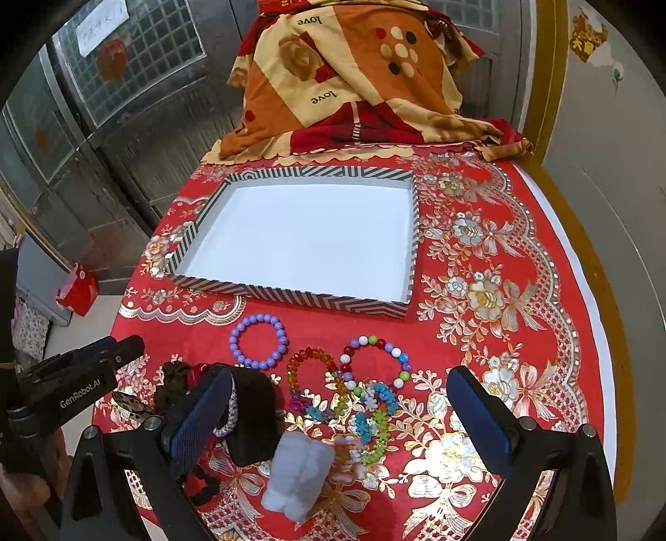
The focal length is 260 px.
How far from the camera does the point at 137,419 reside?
8.54 inches

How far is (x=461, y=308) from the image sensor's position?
0.263m

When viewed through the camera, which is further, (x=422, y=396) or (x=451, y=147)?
(x=451, y=147)

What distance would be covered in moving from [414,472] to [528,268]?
11.30 inches

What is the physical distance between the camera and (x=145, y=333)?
30.7cm

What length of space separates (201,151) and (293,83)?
517 millimetres

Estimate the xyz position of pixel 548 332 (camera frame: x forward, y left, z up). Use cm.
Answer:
(22.7, -25.5, -4.5)

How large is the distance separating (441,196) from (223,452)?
453mm

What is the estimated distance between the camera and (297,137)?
45.8 cm

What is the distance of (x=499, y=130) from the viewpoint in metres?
0.397

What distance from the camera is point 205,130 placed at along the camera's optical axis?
67.5 centimetres

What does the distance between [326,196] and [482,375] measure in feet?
1.080

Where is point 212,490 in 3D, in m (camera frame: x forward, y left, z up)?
(0.187, 0.128, -0.204)

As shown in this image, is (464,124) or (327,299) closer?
(327,299)

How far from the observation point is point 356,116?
471 millimetres

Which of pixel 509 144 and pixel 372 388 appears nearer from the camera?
pixel 372 388

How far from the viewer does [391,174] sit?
1.161ft

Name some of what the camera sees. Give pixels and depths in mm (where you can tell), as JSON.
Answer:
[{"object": "multicolour bead bracelet", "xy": [374, 361]}, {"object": "orange bead bracelet", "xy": [312, 366]}, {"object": "purple bead bracelet", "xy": [259, 342]}, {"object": "folded orange blanket", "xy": [354, 79], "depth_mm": 407}, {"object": "white floor", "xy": [304, 246], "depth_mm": 335}]
